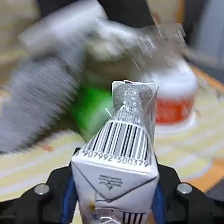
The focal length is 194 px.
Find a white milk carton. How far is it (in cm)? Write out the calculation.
Pixel: (116, 176)
Endpoints: (72, 156), (157, 161)
Size in pixels = √((157 - 72)² + (161 - 156)²) = 85 px
Actual size ≈ 3.9 cm
Depth = focal length · actual size / size in pixels = 194 · 3.9 / 85 = 8.9 cm
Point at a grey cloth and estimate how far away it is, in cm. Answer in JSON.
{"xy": [31, 108], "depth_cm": 23.8}
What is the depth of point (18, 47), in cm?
31.6
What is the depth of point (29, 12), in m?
0.291
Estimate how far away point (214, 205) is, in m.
0.069
